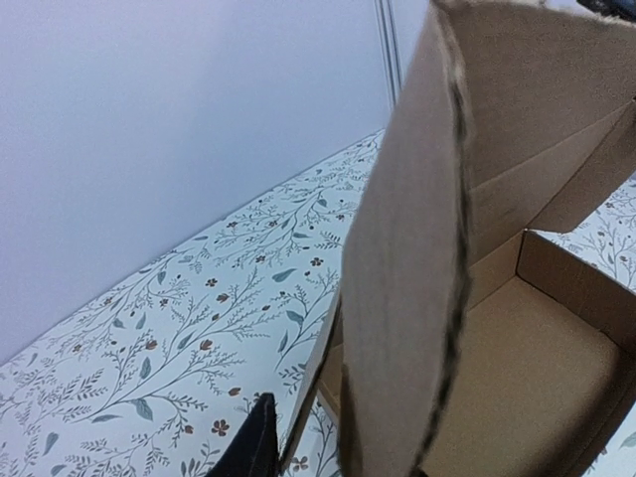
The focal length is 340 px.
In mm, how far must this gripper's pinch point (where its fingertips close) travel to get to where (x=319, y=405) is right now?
194

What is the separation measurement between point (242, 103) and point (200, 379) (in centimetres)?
44.2

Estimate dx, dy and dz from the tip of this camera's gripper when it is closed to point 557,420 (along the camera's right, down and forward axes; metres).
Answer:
(0.193, 0.096, 0.100)

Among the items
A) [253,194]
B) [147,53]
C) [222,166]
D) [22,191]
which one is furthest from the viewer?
[253,194]

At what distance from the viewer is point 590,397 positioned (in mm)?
197

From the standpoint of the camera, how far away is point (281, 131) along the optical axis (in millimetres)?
625

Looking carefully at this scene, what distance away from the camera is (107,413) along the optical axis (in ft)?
0.895

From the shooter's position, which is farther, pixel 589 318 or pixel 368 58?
pixel 368 58

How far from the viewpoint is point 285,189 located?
630mm

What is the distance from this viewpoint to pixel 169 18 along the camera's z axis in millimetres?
410

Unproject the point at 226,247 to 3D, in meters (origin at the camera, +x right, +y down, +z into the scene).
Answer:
(-0.133, 0.022, 0.497)

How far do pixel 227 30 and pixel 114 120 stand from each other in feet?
0.775

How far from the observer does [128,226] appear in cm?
46.6

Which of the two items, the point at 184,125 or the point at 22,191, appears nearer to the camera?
the point at 22,191

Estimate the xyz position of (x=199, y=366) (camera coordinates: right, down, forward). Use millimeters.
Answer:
(-119, 137, 317)

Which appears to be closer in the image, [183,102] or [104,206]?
[104,206]

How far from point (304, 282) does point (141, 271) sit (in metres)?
0.273

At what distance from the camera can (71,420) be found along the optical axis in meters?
0.264

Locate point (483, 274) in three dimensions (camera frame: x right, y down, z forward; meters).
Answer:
(0.162, 0.040, 0.297)

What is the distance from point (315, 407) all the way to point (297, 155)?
0.509 m

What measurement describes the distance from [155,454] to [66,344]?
0.247 meters

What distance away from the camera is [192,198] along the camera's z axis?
0.533m

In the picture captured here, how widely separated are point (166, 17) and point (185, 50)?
63 mm

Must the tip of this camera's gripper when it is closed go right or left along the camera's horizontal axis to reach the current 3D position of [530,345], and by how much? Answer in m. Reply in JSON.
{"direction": "right", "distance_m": 0.200}

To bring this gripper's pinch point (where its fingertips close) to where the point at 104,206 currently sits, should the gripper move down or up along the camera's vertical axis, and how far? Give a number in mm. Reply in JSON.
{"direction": "up", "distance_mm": 92}

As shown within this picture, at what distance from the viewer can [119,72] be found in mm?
389

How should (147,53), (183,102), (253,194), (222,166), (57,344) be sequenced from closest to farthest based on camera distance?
(57,344) → (147,53) → (183,102) → (222,166) → (253,194)
